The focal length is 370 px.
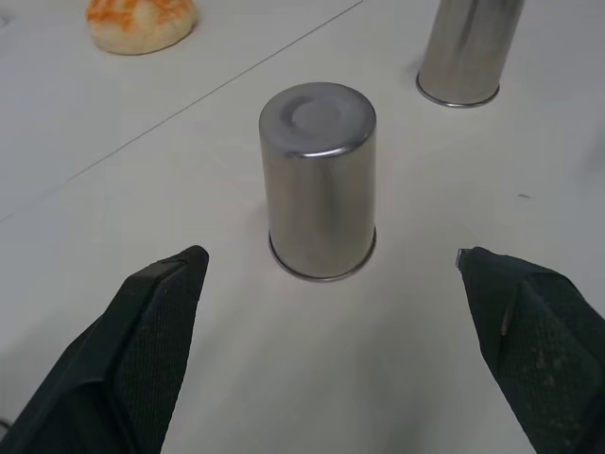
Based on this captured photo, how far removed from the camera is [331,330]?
7.01 inches

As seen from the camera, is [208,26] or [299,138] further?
[208,26]

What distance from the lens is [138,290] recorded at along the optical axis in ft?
0.23

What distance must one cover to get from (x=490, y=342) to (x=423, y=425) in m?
0.06

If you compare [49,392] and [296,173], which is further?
[296,173]

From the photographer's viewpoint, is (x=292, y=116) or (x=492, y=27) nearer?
(x=292, y=116)

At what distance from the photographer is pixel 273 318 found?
0.18 metres

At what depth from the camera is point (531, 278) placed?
0.233 ft

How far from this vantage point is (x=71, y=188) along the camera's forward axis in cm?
25.1

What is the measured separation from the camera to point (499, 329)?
7.9 cm

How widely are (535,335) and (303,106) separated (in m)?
0.12

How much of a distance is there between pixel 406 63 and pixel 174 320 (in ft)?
0.96

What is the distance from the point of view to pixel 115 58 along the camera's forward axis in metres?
0.35

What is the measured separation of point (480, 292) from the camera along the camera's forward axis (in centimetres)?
8.6

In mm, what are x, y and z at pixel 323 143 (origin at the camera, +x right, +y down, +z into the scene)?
(8, -33, 144)

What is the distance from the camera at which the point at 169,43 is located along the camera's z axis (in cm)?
34.5

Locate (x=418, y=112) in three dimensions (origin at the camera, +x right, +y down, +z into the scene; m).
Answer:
(0.083, -0.084, 0.267)

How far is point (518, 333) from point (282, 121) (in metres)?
0.12

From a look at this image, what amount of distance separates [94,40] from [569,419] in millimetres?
438

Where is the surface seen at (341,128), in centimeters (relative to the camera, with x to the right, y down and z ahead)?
(1.6, -4.0, 14.8)

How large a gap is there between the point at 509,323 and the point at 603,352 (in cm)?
1.9

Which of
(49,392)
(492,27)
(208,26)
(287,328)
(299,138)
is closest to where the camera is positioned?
(49,392)

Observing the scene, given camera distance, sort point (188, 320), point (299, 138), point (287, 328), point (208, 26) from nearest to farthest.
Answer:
point (188, 320) < point (299, 138) < point (287, 328) < point (208, 26)
